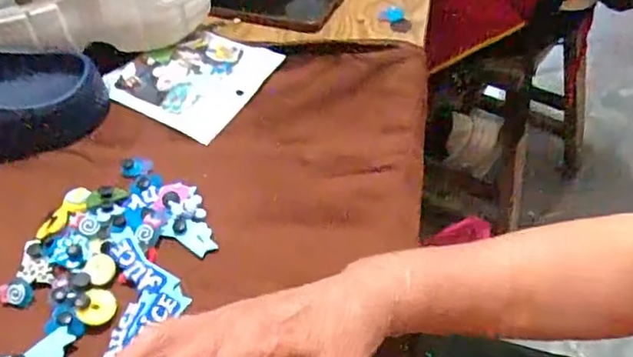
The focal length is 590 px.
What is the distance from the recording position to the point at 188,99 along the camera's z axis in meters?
0.52

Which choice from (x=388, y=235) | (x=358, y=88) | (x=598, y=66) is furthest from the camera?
(x=598, y=66)

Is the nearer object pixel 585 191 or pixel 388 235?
pixel 388 235

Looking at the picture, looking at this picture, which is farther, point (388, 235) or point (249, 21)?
point (249, 21)

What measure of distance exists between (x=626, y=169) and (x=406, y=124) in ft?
3.13

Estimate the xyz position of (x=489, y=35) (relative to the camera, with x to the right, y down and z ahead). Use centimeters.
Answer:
(22.8, -18.9, 78.2)

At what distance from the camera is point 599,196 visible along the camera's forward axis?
1243mm

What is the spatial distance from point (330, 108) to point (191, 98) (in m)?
0.12

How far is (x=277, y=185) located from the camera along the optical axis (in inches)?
18.12

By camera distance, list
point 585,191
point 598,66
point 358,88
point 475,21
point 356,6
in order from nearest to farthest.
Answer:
point 358,88 → point 356,6 → point 475,21 → point 585,191 → point 598,66

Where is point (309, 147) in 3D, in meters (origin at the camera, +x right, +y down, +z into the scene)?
(-0.006, -0.025, 0.484)

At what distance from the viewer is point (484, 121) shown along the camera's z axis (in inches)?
41.68

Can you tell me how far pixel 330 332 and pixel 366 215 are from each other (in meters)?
0.15

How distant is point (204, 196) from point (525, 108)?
2.495 ft

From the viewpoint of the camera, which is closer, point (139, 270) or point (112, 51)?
point (139, 270)

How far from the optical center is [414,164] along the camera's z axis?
1.503ft

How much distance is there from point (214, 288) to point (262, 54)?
23.8 centimetres

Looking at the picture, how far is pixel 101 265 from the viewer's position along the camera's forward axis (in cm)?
41.2

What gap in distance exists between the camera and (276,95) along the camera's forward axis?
0.52 m

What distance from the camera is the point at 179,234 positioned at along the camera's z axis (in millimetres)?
427

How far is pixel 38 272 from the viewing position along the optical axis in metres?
0.41

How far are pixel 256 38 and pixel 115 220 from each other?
0.24 meters

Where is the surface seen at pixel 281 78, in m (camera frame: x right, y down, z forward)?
(-0.031, -0.089, 0.533)
